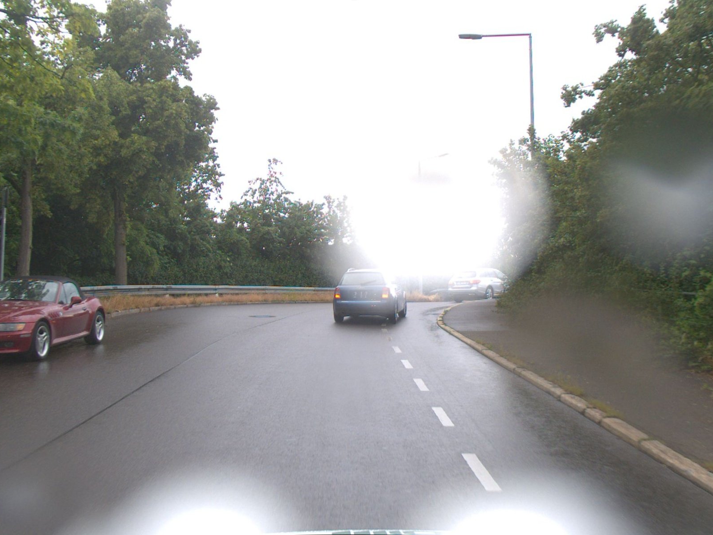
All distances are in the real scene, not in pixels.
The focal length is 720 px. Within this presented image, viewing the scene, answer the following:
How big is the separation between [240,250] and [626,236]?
26157mm

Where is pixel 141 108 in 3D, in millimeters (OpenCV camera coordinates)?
(-7075, -4985, 23581)

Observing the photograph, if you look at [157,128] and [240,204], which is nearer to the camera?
[157,128]

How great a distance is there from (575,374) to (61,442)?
20.6 ft

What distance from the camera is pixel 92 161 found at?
18527 mm

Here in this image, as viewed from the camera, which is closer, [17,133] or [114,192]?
[17,133]

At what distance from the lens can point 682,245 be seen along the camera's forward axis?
40.0 feet

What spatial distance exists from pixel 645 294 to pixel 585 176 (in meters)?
2.30

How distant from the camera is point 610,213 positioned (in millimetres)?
12332

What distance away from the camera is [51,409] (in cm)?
771

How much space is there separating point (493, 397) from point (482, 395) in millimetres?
191

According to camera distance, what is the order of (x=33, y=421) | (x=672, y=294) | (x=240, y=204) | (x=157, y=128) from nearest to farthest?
(x=33, y=421)
(x=672, y=294)
(x=157, y=128)
(x=240, y=204)

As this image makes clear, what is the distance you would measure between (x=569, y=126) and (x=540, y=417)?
279 inches

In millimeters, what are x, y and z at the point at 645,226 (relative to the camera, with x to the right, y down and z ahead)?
(5275, -710, 13169)

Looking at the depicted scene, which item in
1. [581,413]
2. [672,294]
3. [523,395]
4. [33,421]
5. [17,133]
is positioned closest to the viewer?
[33,421]

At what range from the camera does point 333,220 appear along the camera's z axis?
138 ft

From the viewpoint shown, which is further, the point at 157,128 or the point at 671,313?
the point at 157,128

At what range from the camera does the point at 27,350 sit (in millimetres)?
11236

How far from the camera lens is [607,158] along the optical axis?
11.9m

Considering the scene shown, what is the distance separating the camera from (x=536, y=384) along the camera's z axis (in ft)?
30.8

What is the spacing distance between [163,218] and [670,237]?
24.9 metres

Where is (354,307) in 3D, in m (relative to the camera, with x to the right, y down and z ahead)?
(-0.05, 1.00, 18.74)

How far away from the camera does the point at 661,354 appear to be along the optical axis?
434 inches
